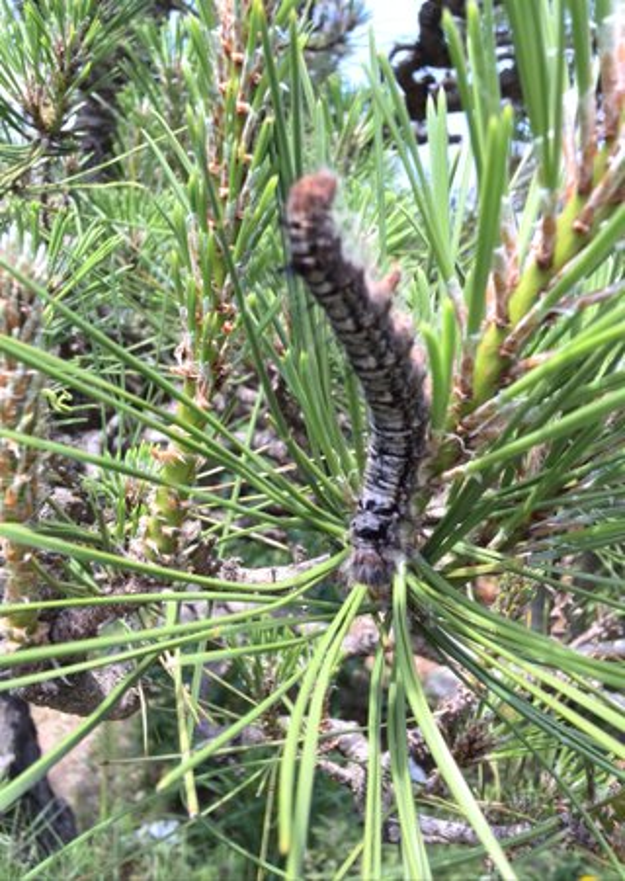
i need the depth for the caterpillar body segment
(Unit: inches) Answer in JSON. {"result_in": 8.0}
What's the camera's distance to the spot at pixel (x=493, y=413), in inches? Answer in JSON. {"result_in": 8.7}
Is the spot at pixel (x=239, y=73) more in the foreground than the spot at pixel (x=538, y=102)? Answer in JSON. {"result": false}
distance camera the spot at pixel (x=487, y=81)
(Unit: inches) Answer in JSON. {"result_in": 7.7}
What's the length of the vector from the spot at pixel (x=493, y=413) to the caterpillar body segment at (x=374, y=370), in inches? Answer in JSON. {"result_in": 1.1}
